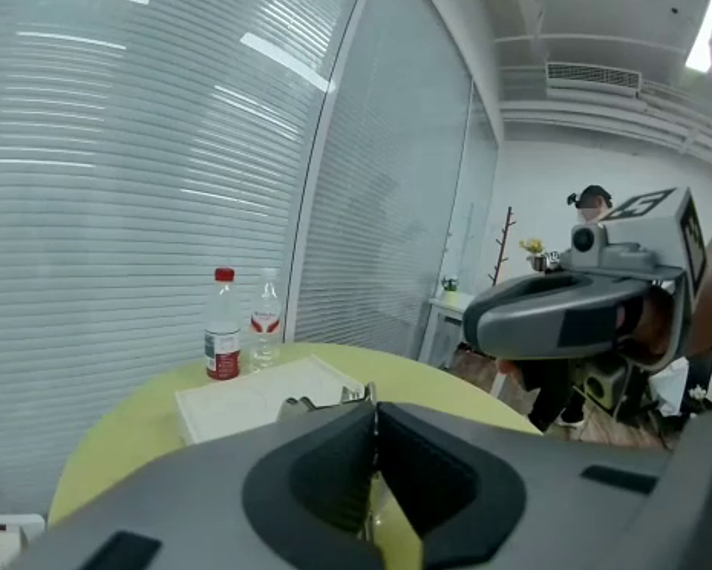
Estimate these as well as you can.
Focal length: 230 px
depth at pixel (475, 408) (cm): 44.7
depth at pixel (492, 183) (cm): 203.6
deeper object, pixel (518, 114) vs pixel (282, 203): pixel (518, 114)
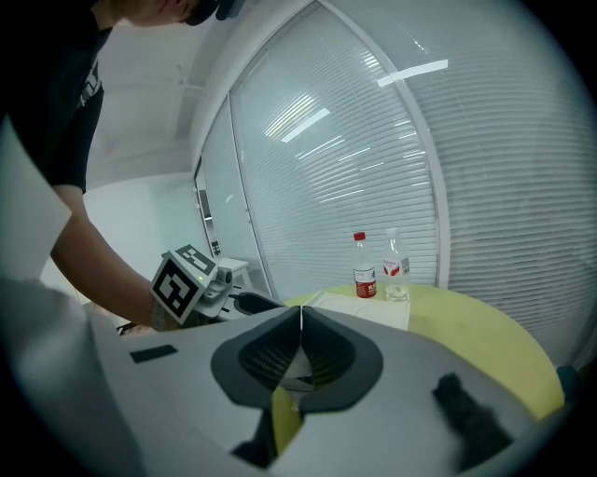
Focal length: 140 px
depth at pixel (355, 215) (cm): 54.5
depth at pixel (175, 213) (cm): 207.4
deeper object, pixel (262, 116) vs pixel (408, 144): pixel (262, 116)
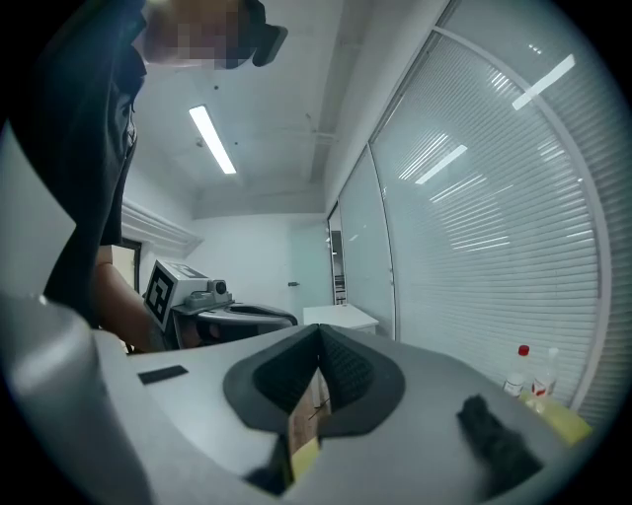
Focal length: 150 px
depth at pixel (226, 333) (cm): 12.0
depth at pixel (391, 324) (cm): 100.6
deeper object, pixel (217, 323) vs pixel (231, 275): pixel (231, 275)
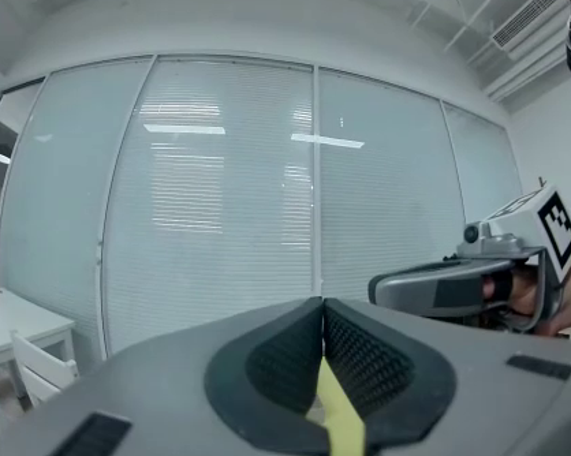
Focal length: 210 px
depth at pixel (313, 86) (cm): 111.0
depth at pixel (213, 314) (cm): 96.8
